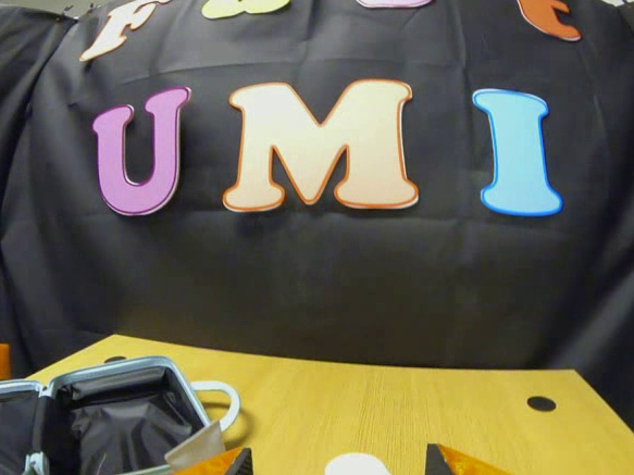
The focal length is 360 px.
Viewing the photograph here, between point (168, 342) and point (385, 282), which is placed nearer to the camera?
point (385, 282)

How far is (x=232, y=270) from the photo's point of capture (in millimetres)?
677

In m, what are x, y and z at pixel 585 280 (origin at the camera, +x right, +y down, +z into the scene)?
(0.539, 0.069, 0.541)

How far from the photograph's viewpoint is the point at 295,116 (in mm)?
665

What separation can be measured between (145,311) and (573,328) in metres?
0.963

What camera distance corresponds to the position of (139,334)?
0.747m

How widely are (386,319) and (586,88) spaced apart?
0.760m

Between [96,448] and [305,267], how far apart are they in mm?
501

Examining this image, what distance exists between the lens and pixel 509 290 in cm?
57.2

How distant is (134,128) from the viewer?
71.0cm

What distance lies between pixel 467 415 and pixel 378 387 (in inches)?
6.65

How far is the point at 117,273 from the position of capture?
0.739 meters

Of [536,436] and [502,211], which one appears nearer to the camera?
[536,436]

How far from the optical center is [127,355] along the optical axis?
658 millimetres

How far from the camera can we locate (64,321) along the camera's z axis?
0.788 meters

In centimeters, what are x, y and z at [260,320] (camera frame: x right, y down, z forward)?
(-11.7, 18.7, 67.6)

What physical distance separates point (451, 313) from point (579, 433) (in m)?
0.345

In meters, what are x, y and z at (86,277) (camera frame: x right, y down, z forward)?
(-0.610, 0.084, 0.764)

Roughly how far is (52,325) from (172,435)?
71.2 centimetres

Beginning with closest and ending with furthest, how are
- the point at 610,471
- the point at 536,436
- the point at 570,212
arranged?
the point at 610,471
the point at 536,436
the point at 570,212

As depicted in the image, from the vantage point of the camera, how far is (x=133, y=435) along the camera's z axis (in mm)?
357

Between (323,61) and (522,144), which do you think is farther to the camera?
(323,61)

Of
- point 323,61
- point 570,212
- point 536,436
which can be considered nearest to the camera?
point 536,436
